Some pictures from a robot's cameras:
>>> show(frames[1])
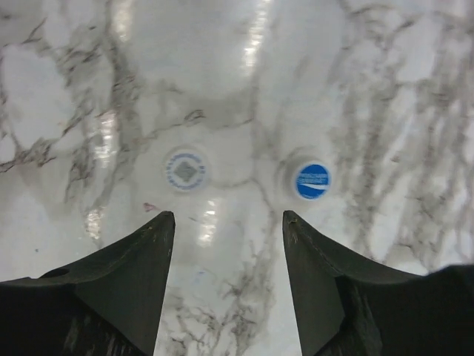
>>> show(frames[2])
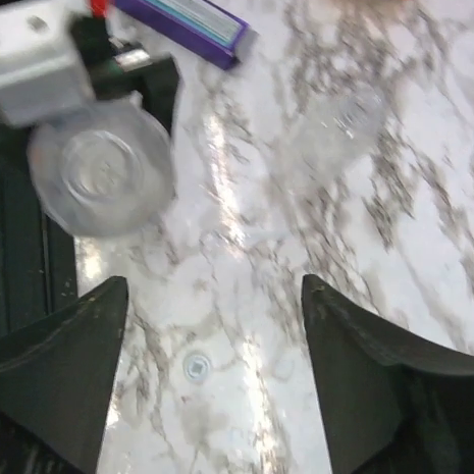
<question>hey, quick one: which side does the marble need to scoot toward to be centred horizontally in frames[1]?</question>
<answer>right</answer>
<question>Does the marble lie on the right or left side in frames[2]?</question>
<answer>right</answer>
